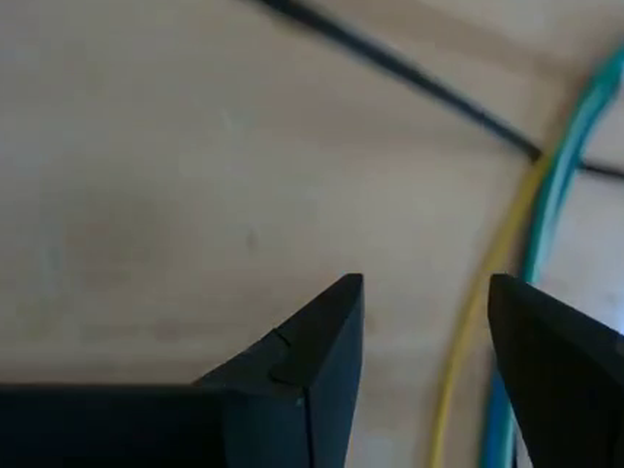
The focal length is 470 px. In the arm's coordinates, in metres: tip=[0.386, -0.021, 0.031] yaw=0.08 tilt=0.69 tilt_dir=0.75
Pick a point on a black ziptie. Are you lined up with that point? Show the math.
Black ziptie: pixel (384, 61)
Going straight down, the gripper lands at: (352, 283)
Error right in the image: about 0.010 m
Error up in the image: about 0.064 m
Image right, in the arm's axes = (cos(yaw), sin(yaw)) = (cos(0.08), sin(0.08)) = (0.997, 0.080)
Image up, in the arm's axes = (-sin(yaw), cos(yaw)) = (-0.080, 0.997)
Move = error right * image right + error up * image up = 0.010 * (0.997, 0.080) + 0.064 * (-0.080, 0.997) = (0.005, 0.065) m
New position = tip + move = (0.386, -0.021) + (0.005, 0.065) = (0.391, 0.044) m
Length of the move = sqrt(0.005^2 + 0.065^2) = 0.065 m
Lined up (within 0.02 m)? 0.065 >= 0.02, so no
